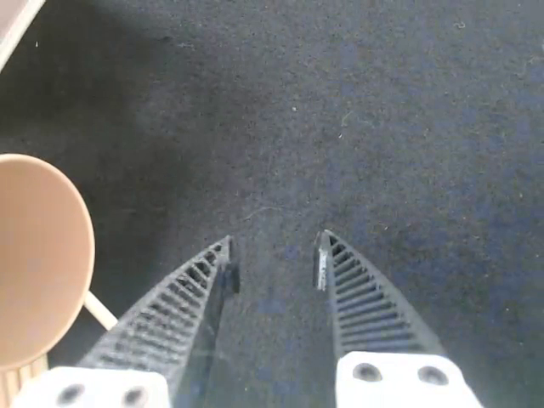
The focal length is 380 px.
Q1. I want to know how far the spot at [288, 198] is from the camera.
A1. 18.6 centimetres from the camera.

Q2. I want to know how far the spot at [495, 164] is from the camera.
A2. 18.8 centimetres from the camera.

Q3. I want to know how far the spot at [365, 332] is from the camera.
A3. 9.2 centimetres from the camera.

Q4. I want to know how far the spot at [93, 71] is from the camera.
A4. 21.5 centimetres from the camera.

